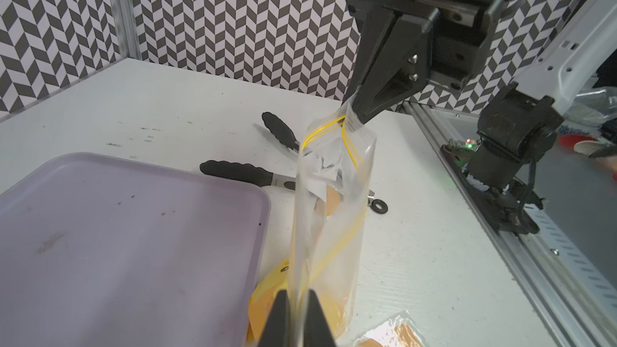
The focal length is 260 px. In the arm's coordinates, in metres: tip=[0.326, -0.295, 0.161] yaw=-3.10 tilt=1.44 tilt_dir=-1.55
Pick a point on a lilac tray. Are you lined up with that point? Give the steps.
Lilac tray: at (103, 266)
Where the gripper would land if lowered vertically: (282, 293)
Offset right in the picture ≈ -0.150 m
Offset up in the picture ≈ 0.089 m
Picture right, in the arm's axes = (cos(yaw), sin(yaw)) = (cos(-3.10), sin(-3.10)) = (-0.999, -0.042)
Picture up, in the arm's axes = (-sin(yaw), cos(yaw)) = (0.042, -0.999)
Move = offset right * picture right + offset up * picture up = -0.150 * (-0.999, -0.042) + 0.089 * (0.042, -0.999) = (0.154, -0.083) m
Goal = tip + move = (0.326, -0.295) + (0.154, -0.083) = (0.480, -0.378) m
Length of the move = sqrt(0.154^2 + (-0.083)^2) = 0.175 m
Lined up (within 0.02 m)? 0.175 >= 0.02, so no
